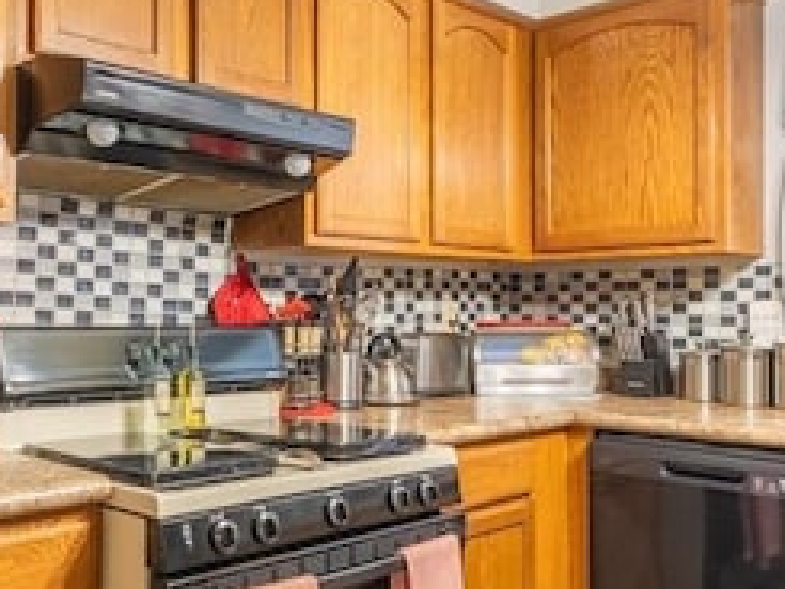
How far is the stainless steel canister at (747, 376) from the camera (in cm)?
255.1
